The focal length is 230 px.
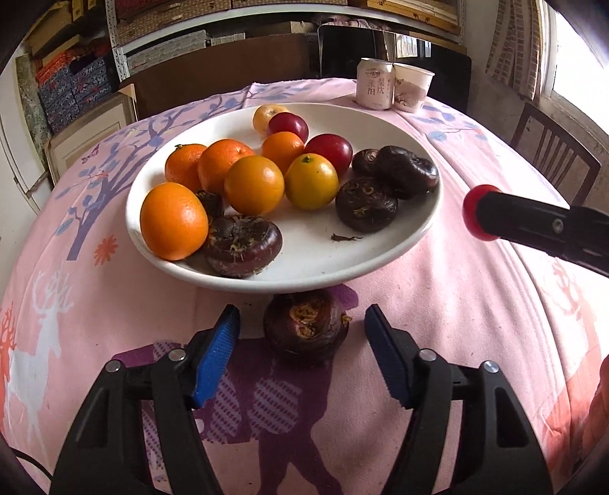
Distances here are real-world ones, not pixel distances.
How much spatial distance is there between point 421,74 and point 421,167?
287 mm

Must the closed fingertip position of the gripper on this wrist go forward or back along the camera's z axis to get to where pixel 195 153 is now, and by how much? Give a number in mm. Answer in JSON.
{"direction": "forward", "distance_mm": 33}

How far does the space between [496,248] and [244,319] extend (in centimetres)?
19.9

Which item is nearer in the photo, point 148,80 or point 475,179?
point 475,179

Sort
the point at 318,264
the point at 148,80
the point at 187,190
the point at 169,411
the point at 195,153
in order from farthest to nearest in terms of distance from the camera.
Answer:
the point at 148,80
the point at 195,153
the point at 318,264
the point at 187,190
the point at 169,411

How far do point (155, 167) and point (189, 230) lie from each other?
5.23 inches

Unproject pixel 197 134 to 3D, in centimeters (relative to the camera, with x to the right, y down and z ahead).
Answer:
(-11.5, -12.8, 21.8)

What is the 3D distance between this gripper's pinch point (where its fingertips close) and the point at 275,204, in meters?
0.065

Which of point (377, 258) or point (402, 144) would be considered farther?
point (402, 144)

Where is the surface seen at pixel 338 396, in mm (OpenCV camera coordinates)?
(18, 71, 98)

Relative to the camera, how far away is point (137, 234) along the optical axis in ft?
0.387

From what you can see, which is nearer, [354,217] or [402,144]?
[354,217]

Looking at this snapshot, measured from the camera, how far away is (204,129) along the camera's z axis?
224 mm

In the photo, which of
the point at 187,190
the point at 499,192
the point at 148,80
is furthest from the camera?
the point at 148,80

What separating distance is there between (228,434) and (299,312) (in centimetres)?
7.4

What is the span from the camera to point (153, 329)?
0.389ft

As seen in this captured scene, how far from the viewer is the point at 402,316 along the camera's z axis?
4.80 inches

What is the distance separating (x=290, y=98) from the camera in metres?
0.364

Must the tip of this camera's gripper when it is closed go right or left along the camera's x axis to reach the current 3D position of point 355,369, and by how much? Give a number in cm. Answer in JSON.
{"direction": "right", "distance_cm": 2.8}

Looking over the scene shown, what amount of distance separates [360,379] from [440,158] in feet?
0.824

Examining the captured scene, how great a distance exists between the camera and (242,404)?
9.5 centimetres

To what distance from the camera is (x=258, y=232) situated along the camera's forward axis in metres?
0.118

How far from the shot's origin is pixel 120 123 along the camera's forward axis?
71.1cm

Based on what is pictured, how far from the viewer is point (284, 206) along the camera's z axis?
0.165 m

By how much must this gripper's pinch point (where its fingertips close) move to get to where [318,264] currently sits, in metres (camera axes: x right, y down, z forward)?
(0.010, -0.027, 0.001)

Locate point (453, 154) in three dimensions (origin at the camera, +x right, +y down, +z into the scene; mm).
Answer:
(193, -122, 232)

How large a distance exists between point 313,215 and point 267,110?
15.3cm
